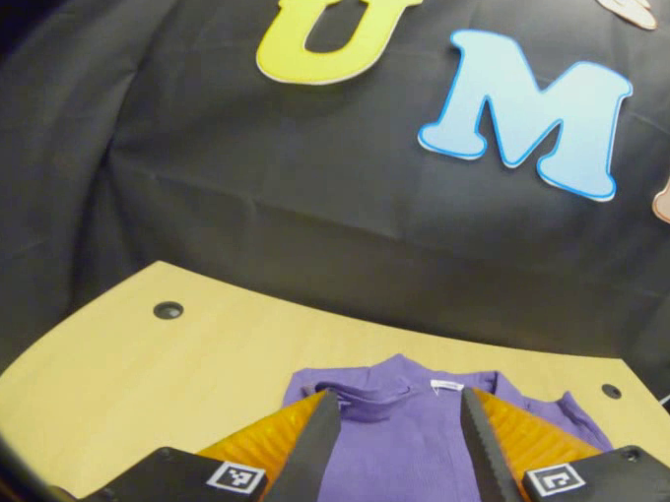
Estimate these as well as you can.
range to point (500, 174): 49.7 cm
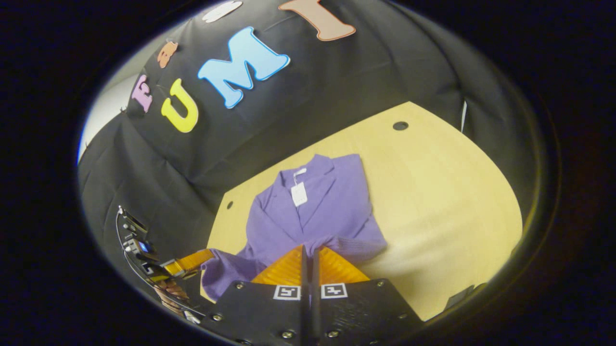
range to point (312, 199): 41.8 cm
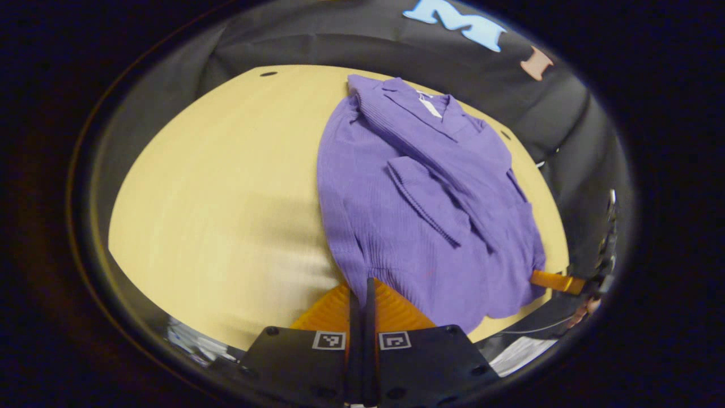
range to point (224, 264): 12.9 cm
